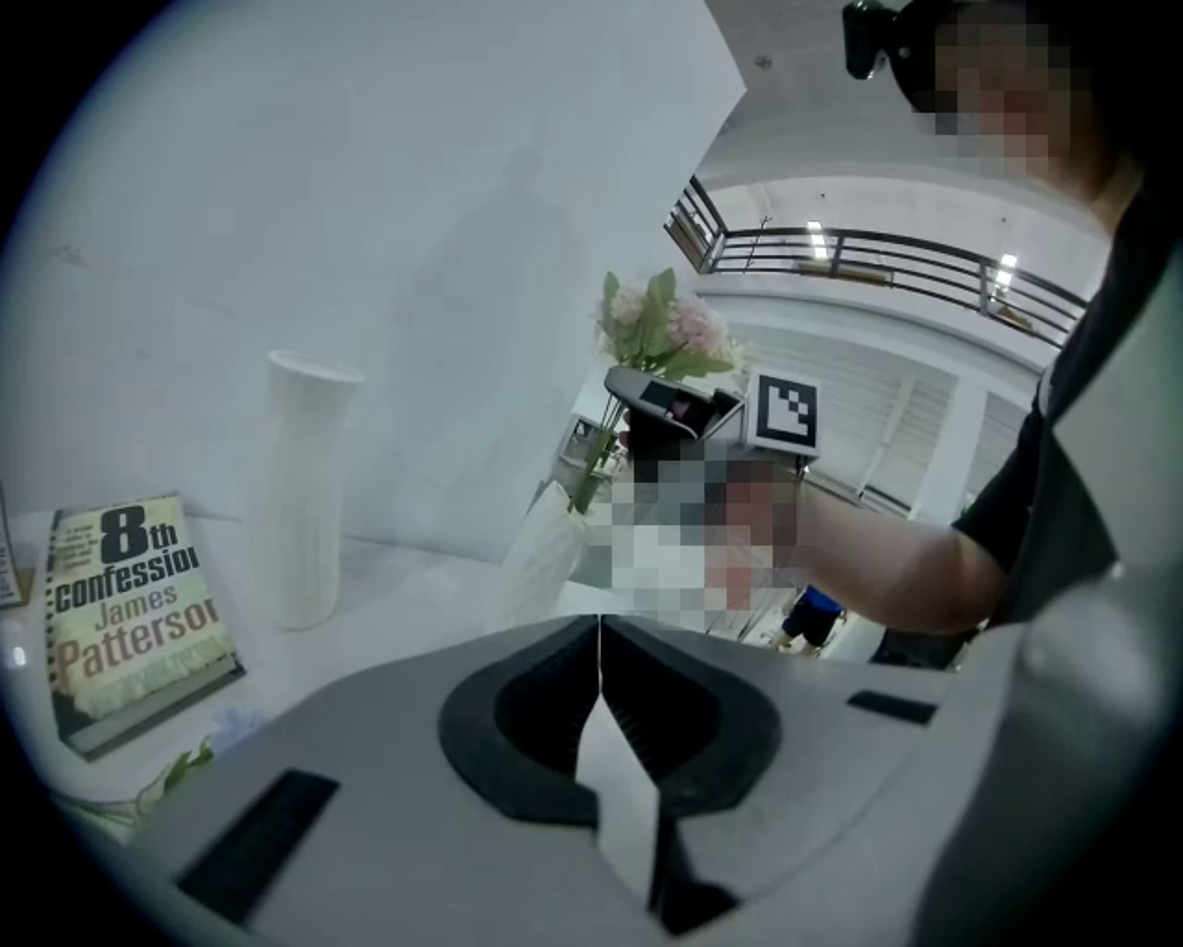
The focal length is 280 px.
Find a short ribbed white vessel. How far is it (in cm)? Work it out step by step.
Position in the image: (525, 553)
Edges: (509, 550), (566, 578)
Apparent span = sqrt((566 - 509)^2 + (578 - 550)^2) = 64 px
Physical span: about 6.5 cm
Distance from the camera = focal length * physical span / apparent span = 280 * 6.5 / 64 = 28.4 cm
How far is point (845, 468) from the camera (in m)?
3.75
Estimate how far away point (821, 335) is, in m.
1.60
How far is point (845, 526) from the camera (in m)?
0.18
